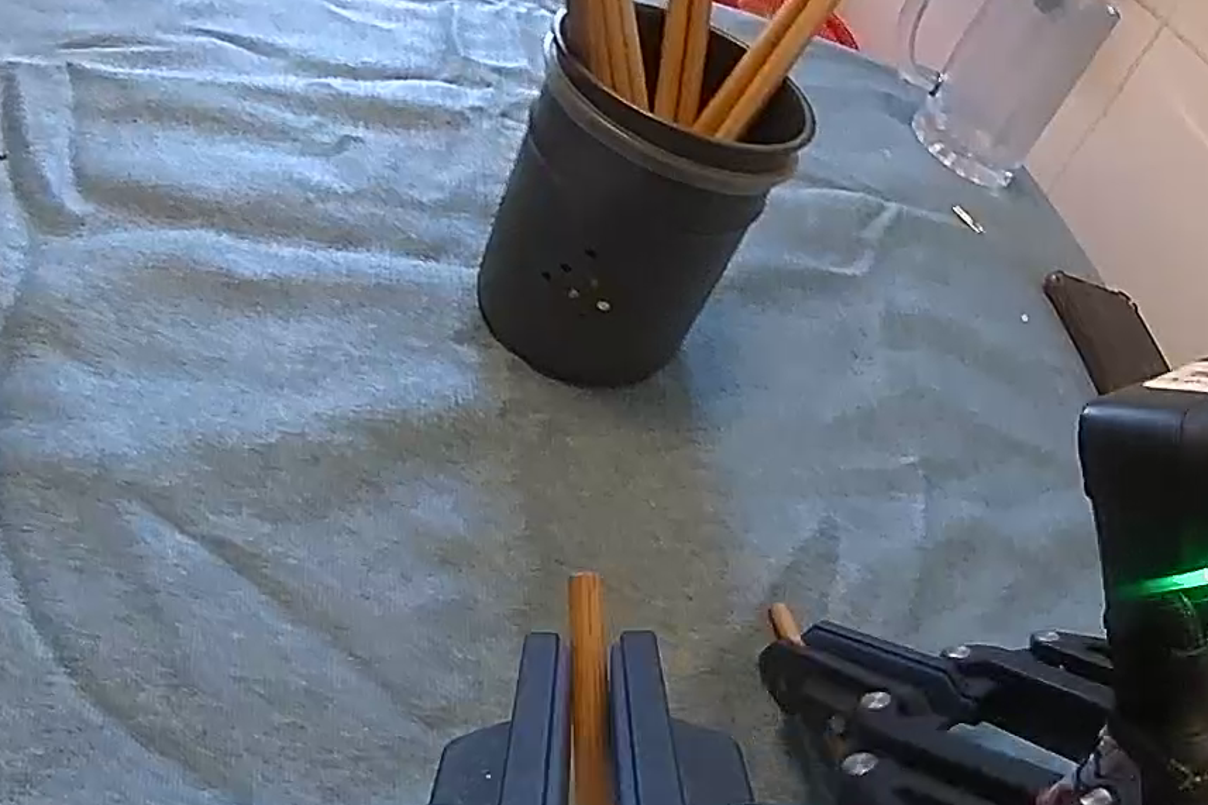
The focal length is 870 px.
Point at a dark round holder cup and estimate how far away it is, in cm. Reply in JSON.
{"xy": [616, 230], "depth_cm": 23.5}
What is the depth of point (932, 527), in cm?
29.9
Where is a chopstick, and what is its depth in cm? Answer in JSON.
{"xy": [790, 33], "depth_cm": 24.3}
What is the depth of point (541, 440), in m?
0.266
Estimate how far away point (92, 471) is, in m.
0.205
